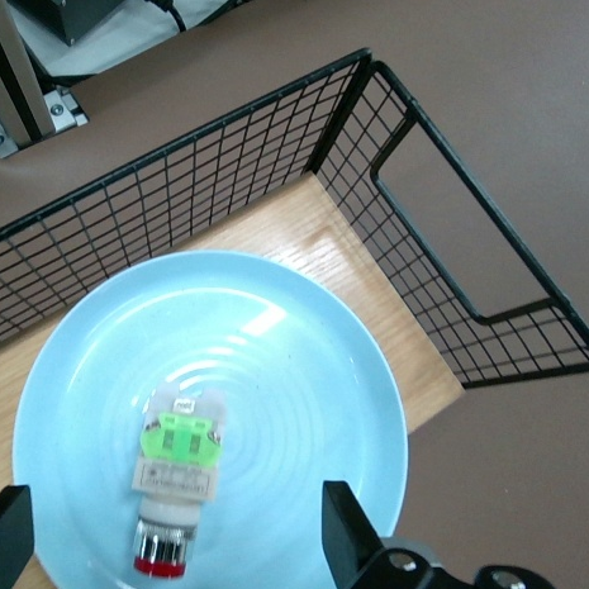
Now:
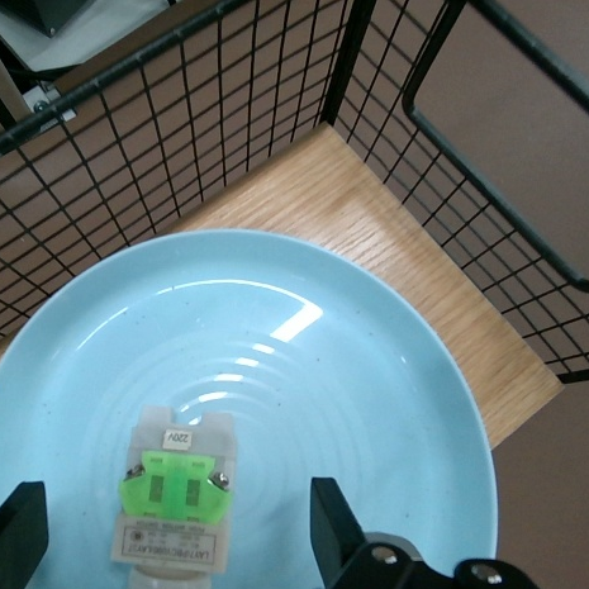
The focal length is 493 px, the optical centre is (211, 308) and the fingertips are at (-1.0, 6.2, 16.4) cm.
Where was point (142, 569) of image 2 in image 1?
[152, 497]
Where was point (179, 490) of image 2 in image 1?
[184, 442]
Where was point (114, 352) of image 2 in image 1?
[134, 337]
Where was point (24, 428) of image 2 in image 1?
[61, 391]
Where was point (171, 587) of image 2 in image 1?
[173, 510]
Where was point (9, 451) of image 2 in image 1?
[48, 410]
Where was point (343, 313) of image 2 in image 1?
[311, 323]
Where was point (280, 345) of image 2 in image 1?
[262, 342]
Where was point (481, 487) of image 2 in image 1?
[398, 460]
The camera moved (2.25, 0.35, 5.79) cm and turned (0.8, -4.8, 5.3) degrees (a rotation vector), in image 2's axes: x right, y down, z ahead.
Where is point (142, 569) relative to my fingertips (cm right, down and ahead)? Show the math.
Same point in image 1: (152, 497)
Lens distortion: small
With the camera's turn undone = (152, 497) rotated by (-0.8, 4.8, -5.3) degrees = (211, 507)
Disparity in x = 211 - 142 = 69 px
Pixels from centre = 211 - 211 = 0 px
Depth = (focal length × move right - pixels from centre × move ahead) / disparity = (493 × 2.25 - 0 × 5.79) / 69 = (1109.25 - 0) / 69 = 1109.25 / 69 = 16.1 cm
Right of the camera = (x - centre x) × depth / focal length = (142 - 211) × 16.1 / 493 = -2.3 cm
Down from the camera = (y - centre y) × depth / focal length = (569 - 308) × 16.1 / 493 = 8.5 cm
Offset = (right, down, depth) - fingertips = (-2.3, 8.5, 16.1) - (-1.0, 6.2, 16.4) = (-1.3, 2.3, -0.3) cm
If I closed now, would that point be between the fingertips? no
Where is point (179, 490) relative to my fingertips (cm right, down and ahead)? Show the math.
Same point in image 1: (184, 442)
Lens distortion: small
With the camera's turn undone = (184, 442) rotated by (-0.8, 4.8, -5.3) degrees = (238, 449)
Disparity in x = 238 - 179 = 59 px
Pixels from centre = 238 - 211 = 27 px
Depth = (focal length × move right - pixels from centre × move ahead) / disparity = (493 × 2.25 - 27 × 5.79) / 59 = (1109.25 - 156.33) / 59 = 952.92 / 59 = 16.2 cm
Right of the camera = (x - centre x) × depth / focal length = (179 - 211) × 16.2 / 493 = -1.1 cm
Down from the camera = (y - centre y) × depth / focal length = (490 - 308) × 16.2 / 493 = 6.0 cm
Offset = (right, down, depth) - fingertips = (-1.1, 6.0, 16.2) - (-1.0, 6.2, 16.4) = (-0.1, -0.2, -0.2) cm
If I closed now, would that point be between the fingertips? yes
